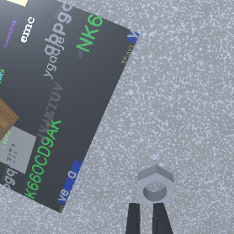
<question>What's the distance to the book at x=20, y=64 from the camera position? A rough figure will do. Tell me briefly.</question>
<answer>About 16 cm from the camera.</answer>
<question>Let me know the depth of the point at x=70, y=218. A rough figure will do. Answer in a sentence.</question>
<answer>It's about 20 cm away.</answer>
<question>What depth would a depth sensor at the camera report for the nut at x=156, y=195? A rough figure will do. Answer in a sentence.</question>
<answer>That's 18 cm.</answer>
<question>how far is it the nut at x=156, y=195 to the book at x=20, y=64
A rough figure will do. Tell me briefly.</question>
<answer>~13 cm</answer>
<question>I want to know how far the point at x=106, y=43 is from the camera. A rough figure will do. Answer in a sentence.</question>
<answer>It's 15 cm away.</answer>
